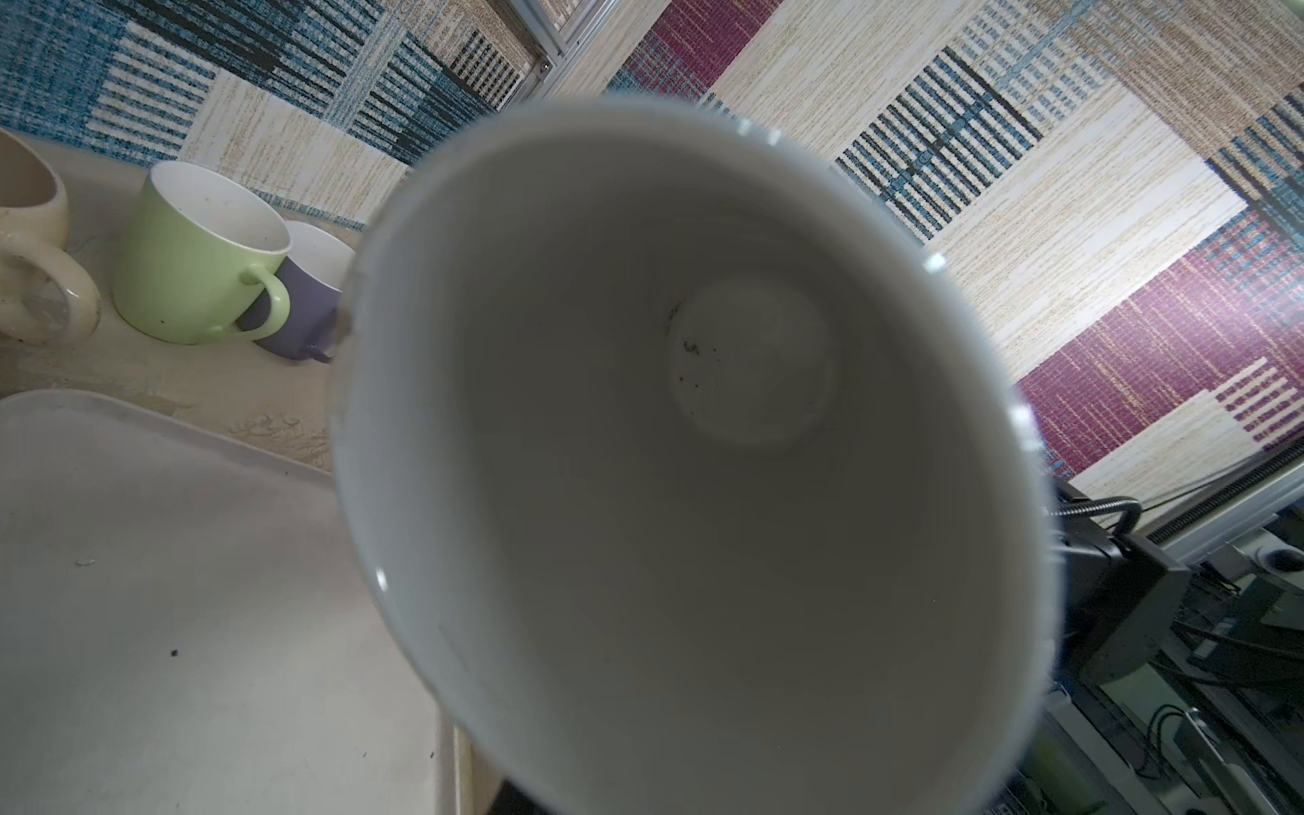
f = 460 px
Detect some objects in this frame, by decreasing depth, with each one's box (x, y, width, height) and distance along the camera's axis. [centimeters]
patterned rug: [0, 0, 535, 228]; 55.3 cm
purple mug: [237, 221, 118, 142]; 44.0 cm
green mug: [112, 161, 179, 183]; 30.4 cm
white tray: [0, 391, 458, 424]; 24.5 cm

